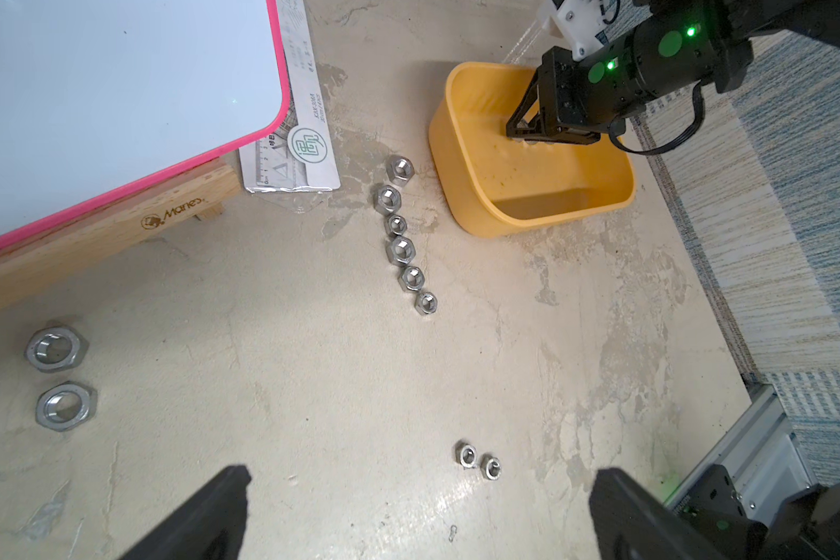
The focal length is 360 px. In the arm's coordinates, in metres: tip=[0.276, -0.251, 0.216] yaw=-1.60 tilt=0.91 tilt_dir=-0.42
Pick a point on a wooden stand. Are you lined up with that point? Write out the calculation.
Wooden stand: pixel (9, 275)
Going straight down, the gripper lands at: (311, 445)
Offset right in the picture ≈ -0.157 m
Offset up in the picture ≈ 0.077 m
Picture right, in the arm's axes = (cos(yaw), sin(yaw)) = (cos(-1.60), sin(-1.60)) = (-0.029, -1.000)
Picture up, in the arm's axes = (-sin(yaw), cos(yaw)) = (1.000, -0.029)
Move = offset right × picture right + offset up × picture up = -0.157 × (-0.029, -1.000) + 0.077 × (1.000, -0.029) = (0.082, 0.155) m
Goal = tip + move = (0.276, -0.251) + (0.082, 0.155) = (0.358, -0.096) m
Length of the move = √(0.082² + 0.155²) = 0.175 m
Lined up (within 0.02 m)? 0.175 ≥ 0.02, so no
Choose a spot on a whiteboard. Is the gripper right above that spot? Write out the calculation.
Whiteboard: pixel (101, 77)
Going straight down, the gripper lands at: (311, 445)
Offset right in the picture ≈ -0.130 m
Offset up in the picture ≈ 0.159 m
Picture right, in the arm's axes = (cos(yaw), sin(yaw)) = (cos(-1.60), sin(-1.60)) = (-0.029, -1.000)
Picture up, in the arm's axes = (-sin(yaw), cos(yaw)) = (1.000, -0.029)
Move = offset right × picture right + offset up × picture up = -0.130 × (-0.029, -1.000) + 0.159 × (1.000, -0.029) = (0.163, 0.125) m
Goal = tip + move = (0.276, -0.251) + (0.163, 0.125) = (0.439, -0.126) m
Length of the move = √(0.163² + 0.125²) = 0.205 m
Lined up (within 0.02 m)? 0.205 ≥ 0.02, so no
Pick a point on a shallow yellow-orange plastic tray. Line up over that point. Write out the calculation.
Shallow yellow-orange plastic tray: pixel (515, 186)
Going straight down, the gripper lands at: (311, 445)
Offset right in the picture ≈ 0.200 m
Offset up in the picture ≈ 0.255 m
Picture right, in the arm's axes = (cos(yaw), sin(yaw)) = (cos(-1.60), sin(-1.60)) = (-0.029, -1.000)
Picture up, in the arm's axes = (-sin(yaw), cos(yaw)) = (1.000, -0.029)
Move = offset right × picture right + offset up × picture up = 0.200 × (-0.029, -1.000) + 0.255 × (1.000, -0.029) = (0.249, -0.207) m
Goal = tip + move = (0.276, -0.251) + (0.249, -0.207) = (0.525, -0.458) m
Length of the move = √(0.249² + (-0.207)²) = 0.324 m
Lined up before moving (within 0.02 m)? 0.324 ≥ 0.02, so no
